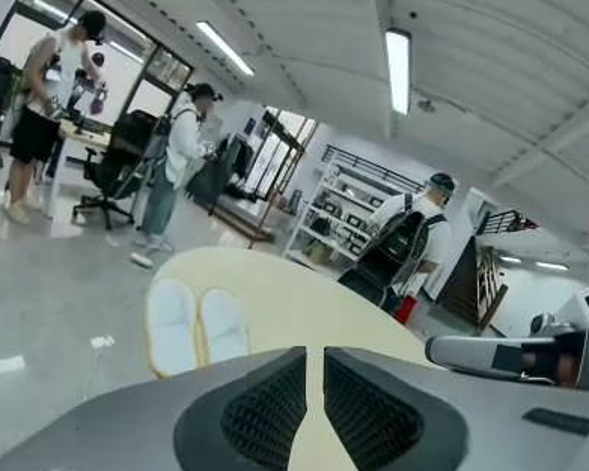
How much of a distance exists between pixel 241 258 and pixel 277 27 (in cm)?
315.0

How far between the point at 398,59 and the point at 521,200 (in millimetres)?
3237

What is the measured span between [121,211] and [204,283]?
2402 millimetres

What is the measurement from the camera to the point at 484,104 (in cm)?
176.8

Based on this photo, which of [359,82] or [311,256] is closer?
[359,82]

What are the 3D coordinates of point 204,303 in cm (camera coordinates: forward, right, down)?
(48.4, -20.2, 14.9)

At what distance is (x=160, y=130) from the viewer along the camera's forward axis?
5.917 ft

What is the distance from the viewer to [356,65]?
2.453m

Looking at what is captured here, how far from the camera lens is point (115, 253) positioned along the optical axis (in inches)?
67.78

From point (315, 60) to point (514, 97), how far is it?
255.5cm

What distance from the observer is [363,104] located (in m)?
3.339

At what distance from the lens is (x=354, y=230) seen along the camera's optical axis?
3414mm

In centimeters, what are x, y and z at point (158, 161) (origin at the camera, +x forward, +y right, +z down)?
(187.8, -122.9, -65.8)

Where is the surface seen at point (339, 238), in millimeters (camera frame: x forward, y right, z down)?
(3799, 764, 51)

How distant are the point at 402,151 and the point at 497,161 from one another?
1607 millimetres

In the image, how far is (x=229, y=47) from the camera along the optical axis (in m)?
2.667

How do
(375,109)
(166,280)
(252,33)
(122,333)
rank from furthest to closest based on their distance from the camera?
(375,109), (252,33), (122,333), (166,280)

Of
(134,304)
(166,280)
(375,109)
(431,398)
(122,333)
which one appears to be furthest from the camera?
(375,109)

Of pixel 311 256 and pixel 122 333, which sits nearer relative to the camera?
pixel 122 333

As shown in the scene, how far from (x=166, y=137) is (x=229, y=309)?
6.412 feet

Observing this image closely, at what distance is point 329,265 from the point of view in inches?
154.67

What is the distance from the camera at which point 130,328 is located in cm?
115.4

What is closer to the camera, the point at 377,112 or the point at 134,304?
the point at 134,304
